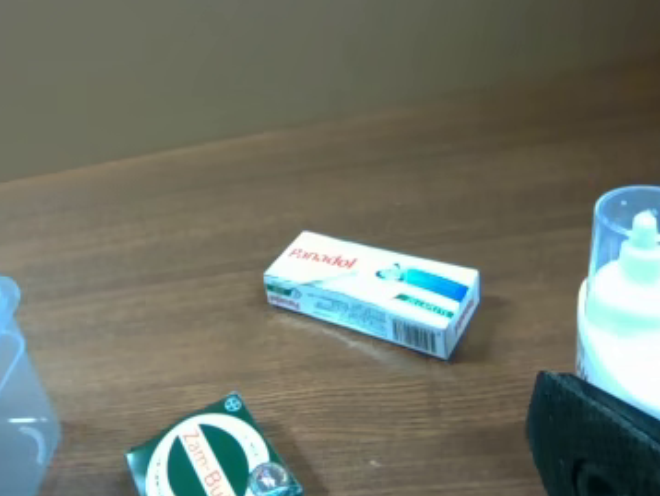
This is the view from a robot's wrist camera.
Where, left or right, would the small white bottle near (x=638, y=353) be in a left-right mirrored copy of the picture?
Left
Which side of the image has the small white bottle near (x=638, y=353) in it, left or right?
Right
